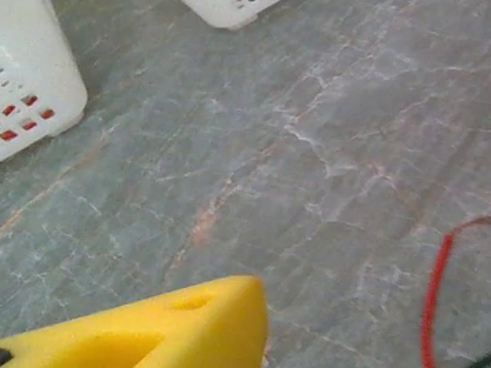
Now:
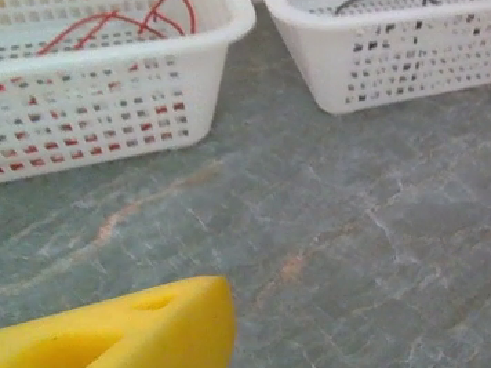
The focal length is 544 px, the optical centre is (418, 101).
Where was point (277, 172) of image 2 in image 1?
[176, 119]
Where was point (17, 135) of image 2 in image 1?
out of view
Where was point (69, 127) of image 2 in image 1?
out of view
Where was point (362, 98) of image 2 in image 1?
out of view
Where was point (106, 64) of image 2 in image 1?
out of view
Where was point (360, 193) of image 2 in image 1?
[276, 108]
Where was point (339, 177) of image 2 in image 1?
[249, 98]
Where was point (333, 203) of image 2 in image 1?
[244, 131]
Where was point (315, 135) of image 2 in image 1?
[215, 60]
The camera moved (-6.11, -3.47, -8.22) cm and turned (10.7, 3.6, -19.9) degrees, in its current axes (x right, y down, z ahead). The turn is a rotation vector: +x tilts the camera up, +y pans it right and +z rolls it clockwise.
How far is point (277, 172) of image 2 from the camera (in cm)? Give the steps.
Match in image 1: (176, 119)
Lens distortion: small
Corrected for the turn = (176, 119) rotated by (-10.7, -3.6, 19.9) degrees = (123, 128)
Disparity in x = 123 - 277 = -154 px
Pixels from centre = 123 - 418 = -295 px
Depth = (focal length × move right - pixels from centre × move ahead) / disparity = (544 × (-6.11) - (-295) × (-8.22)) / (-154) = (-3323.84 - 2424.9) / (-154) = -5748.74 / (-154) = 37.3 cm
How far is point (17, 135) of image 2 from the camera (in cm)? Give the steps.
Match in image 1: out of view, so can't triangulate
Estimated depth ≈ 30.6 cm
